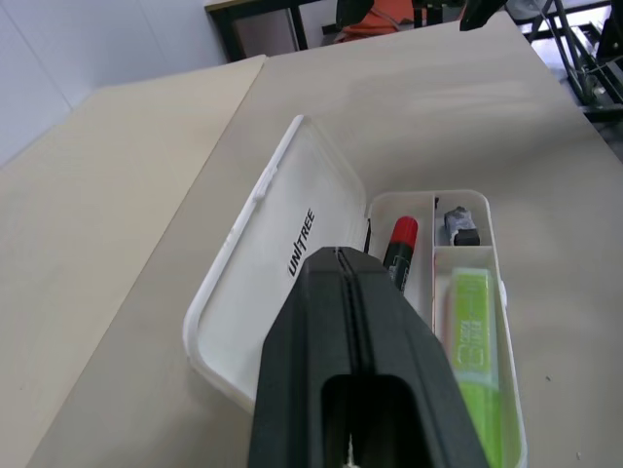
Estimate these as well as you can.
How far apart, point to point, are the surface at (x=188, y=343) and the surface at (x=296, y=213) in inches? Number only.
4
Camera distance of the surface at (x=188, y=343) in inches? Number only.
5
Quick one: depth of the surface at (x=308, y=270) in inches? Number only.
3
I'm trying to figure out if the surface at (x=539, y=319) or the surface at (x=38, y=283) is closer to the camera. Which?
surface at (x=539, y=319)
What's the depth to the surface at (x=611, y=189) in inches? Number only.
11
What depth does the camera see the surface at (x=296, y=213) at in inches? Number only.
8
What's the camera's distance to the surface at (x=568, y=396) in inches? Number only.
7
